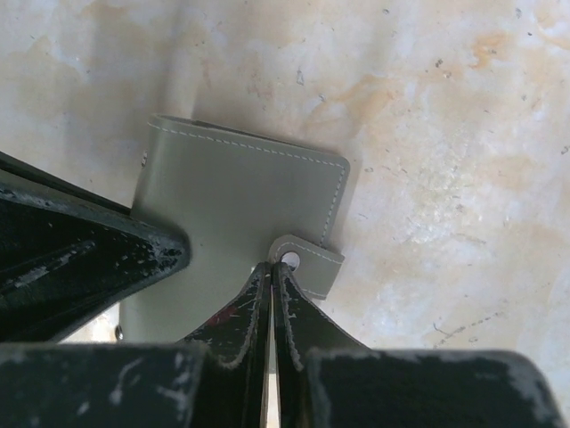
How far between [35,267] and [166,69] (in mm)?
95

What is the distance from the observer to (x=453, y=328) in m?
0.174

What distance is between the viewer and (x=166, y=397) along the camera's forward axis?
0.100 ft

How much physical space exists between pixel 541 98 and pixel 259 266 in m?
0.125

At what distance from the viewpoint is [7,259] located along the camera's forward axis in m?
0.103

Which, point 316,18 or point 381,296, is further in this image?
point 381,296

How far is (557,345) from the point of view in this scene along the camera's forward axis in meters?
0.170

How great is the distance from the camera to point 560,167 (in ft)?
0.500

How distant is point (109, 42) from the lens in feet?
0.530

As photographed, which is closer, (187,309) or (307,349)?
(307,349)

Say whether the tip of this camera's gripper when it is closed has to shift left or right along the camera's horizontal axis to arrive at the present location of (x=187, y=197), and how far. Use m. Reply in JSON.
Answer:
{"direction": "left", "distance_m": 0.030}

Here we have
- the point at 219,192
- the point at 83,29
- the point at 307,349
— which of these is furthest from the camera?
the point at 83,29

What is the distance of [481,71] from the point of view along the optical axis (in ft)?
0.485

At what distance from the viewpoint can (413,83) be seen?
15.1 cm

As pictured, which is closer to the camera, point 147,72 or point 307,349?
point 307,349

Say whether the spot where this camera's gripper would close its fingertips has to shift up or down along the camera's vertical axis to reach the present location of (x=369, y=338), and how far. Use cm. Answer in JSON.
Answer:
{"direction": "down", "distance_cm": 3.7}

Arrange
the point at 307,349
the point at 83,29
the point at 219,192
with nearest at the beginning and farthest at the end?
1. the point at 307,349
2. the point at 219,192
3. the point at 83,29

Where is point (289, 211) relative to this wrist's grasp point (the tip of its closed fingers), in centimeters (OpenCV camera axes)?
(0.6, -2.2, 0.4)

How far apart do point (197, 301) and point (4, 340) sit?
6.4 centimetres

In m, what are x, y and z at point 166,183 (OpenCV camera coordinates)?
(-0.041, -0.011, 0.133)

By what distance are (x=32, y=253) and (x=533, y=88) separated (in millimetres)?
181

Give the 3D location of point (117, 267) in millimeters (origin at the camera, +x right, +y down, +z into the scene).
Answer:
(-56, 18, 127)

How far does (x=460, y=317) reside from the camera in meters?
0.173

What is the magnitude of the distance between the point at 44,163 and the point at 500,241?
20.7 cm

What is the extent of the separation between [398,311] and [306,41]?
0.123 meters

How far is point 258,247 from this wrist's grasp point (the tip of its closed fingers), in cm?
1.1

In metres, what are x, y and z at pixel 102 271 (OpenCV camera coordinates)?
(-0.059, 0.019, 0.124)
